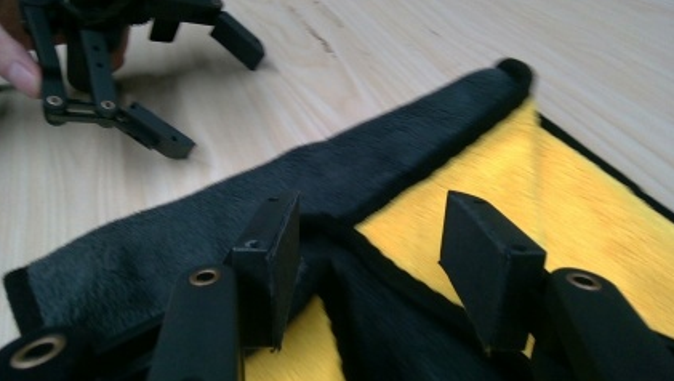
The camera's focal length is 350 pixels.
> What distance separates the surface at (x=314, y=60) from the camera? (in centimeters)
Estimated at 27.0 centimetres.
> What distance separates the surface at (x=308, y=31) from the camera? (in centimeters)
Estimated at 29.5 centimetres.
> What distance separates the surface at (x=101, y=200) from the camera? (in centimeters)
Estimated at 20.8 centimetres.
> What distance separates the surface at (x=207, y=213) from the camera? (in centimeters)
Estimated at 18.1 centimetres.
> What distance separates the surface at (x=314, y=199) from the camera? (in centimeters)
Estimated at 18.4 centimetres.
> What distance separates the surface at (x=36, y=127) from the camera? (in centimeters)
Estimated at 25.7 centimetres.
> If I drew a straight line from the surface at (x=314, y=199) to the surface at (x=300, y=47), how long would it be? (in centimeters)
15.7 centimetres or so.
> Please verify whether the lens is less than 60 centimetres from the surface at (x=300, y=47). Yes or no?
yes
